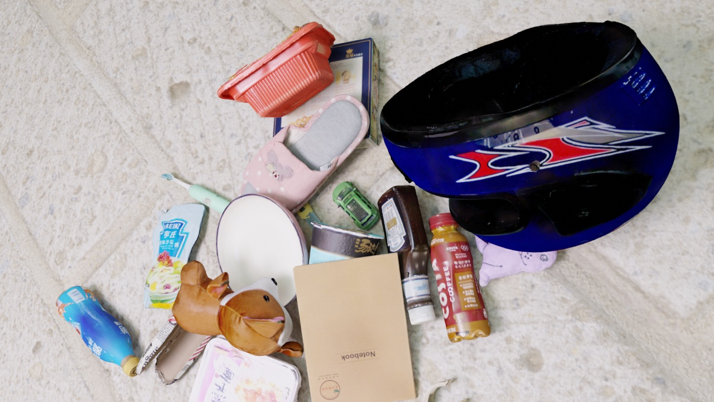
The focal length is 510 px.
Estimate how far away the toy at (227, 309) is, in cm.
76.7
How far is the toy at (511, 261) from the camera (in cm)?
69.9
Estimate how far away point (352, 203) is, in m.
0.79
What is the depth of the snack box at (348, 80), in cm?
87.1
